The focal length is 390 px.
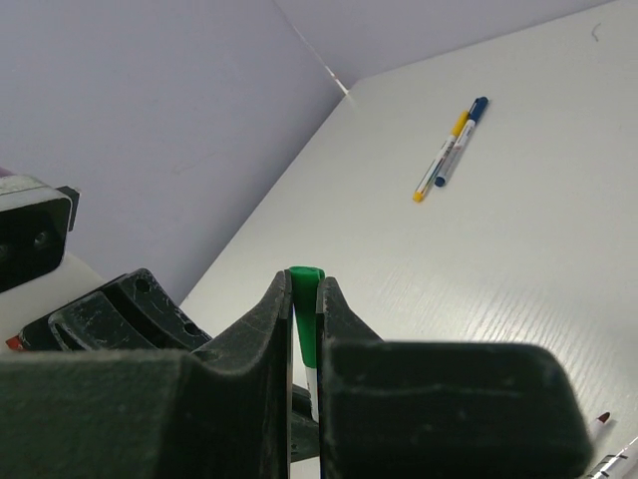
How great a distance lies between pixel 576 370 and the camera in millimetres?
242

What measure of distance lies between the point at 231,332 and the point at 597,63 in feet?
1.572

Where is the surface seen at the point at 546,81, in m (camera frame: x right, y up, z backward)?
(0.248, 0.174, -0.436)

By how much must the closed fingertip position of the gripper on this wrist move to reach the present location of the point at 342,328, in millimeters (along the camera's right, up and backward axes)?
(7, -5, 58)

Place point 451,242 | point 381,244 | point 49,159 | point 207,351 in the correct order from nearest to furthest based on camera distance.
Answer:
1. point 207,351
2. point 451,242
3. point 381,244
4. point 49,159

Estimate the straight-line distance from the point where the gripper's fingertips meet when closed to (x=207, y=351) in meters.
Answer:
0.074

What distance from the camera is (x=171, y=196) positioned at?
71.5cm

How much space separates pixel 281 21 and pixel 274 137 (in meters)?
0.233

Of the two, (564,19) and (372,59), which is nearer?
(564,19)

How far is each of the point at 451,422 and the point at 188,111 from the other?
771mm

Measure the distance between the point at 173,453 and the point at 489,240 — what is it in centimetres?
35.0

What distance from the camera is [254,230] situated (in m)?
0.695

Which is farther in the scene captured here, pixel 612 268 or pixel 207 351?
pixel 612 268

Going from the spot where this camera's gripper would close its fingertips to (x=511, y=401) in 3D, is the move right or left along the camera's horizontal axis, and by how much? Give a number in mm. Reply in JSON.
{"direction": "right", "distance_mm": 18}

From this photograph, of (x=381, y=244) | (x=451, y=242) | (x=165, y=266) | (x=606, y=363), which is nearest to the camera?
(x=606, y=363)

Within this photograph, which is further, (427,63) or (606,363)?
(427,63)

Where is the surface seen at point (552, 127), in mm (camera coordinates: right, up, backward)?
(225, 109, -387)

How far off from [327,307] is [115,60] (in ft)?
2.317

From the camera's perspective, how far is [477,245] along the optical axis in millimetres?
355

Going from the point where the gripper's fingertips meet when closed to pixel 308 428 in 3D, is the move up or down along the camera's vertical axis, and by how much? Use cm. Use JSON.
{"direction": "down", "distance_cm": 6.4}

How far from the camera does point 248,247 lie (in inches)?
26.17

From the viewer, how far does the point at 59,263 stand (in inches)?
7.25

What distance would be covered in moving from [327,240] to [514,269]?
25.7 centimetres

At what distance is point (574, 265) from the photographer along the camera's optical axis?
284 mm

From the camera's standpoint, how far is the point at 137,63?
25.85 inches

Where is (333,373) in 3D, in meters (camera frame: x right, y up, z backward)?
(0.001, -0.014, -0.041)

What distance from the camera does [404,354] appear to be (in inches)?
1.31
